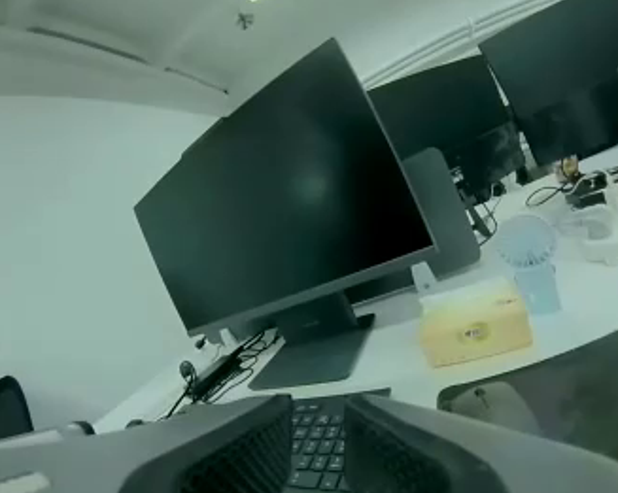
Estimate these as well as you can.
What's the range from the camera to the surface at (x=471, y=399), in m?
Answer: 0.222 m.
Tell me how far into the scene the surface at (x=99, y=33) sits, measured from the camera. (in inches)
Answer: 79.8 in.
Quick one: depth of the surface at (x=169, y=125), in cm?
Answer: 237.8 cm.
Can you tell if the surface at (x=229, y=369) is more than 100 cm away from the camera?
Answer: No.
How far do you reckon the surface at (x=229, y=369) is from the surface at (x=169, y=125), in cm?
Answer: 251.2 cm.
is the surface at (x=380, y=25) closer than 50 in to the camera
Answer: No.
